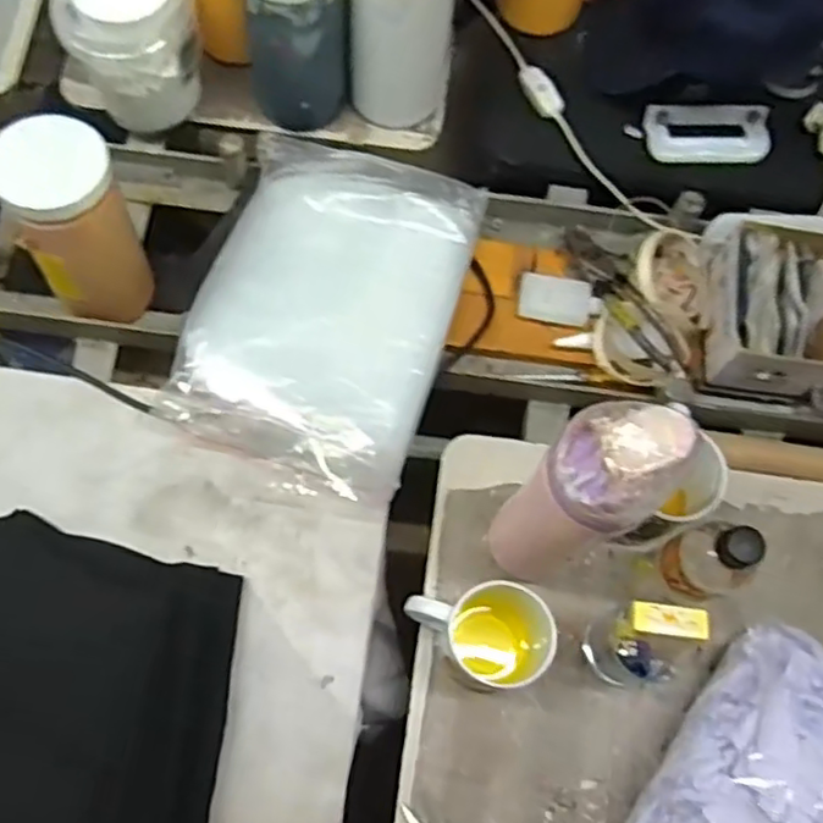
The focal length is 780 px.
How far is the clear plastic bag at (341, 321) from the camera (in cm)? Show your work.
Opposite edges: (375, 155), (272, 464)
True size ≈ 30.7 cm
Apparent size = √((375 - 272)² + (464 - 155)²) = 326 px
Depth = focal length × true size / apparent size = 780 × 30.7 / 326 = 73.5 cm
